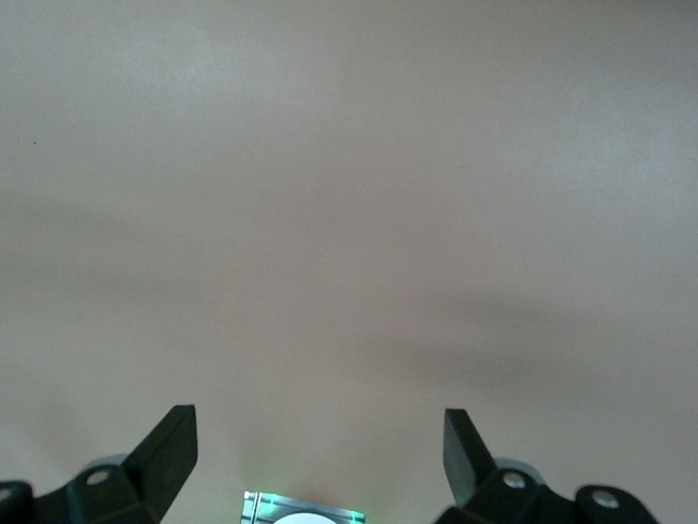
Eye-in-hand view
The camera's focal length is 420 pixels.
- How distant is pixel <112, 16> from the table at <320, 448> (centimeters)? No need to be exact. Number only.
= 65
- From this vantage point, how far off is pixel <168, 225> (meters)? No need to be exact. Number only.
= 0.57
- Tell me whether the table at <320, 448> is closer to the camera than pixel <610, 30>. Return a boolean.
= False
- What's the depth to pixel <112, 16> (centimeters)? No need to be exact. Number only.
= 51
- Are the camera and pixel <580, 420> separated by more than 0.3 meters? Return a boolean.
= True
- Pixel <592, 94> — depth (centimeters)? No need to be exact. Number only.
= 52
